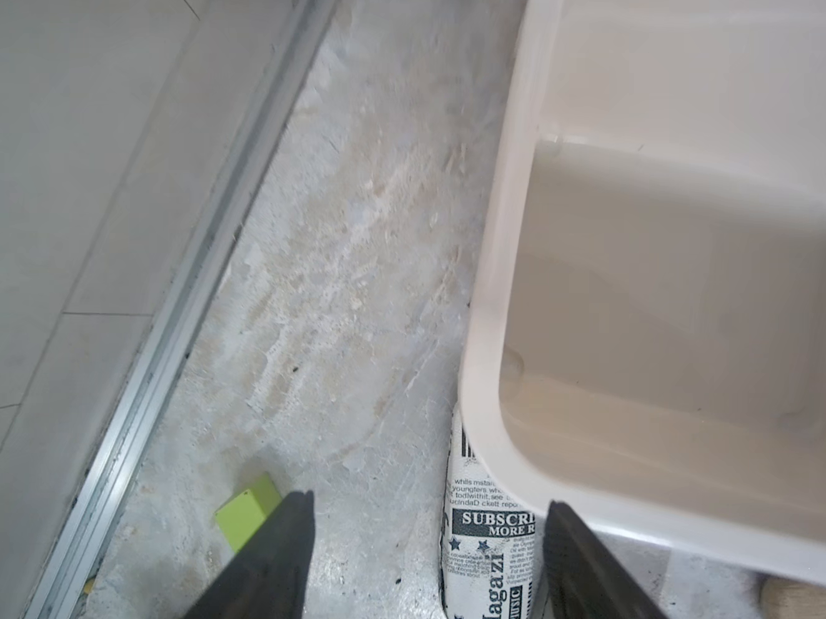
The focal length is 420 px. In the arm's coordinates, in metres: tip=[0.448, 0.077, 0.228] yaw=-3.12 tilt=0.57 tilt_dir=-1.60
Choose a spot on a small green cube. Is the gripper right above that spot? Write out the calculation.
Small green cube: at (247, 511)
Where the gripper would land: (425, 369)
Gap right in the picture: about -0.119 m
Gap up in the picture: about -0.082 m
Picture right, in the arm's axes = (cos(yaw), sin(yaw)) = (cos(-3.12), sin(-3.12)) = (-1.000, -0.022)
Picture up, in the arm's axes = (-sin(yaw), cos(yaw)) = (0.022, -1.000)
Move = gap right * picture right + gap up * picture up = -0.119 * (-1.000, -0.022) + (-0.082) * (0.022, -1.000) = (0.117, 0.085) m
Target = tip + move = (0.448, 0.077) + (0.117, 0.085) = (0.565, 0.162) m
Length of the move = sqrt(0.117^2 + 0.085^2) = 0.145 m
Lined up (within 0.02 m)? 0.145 >= 0.02, so no
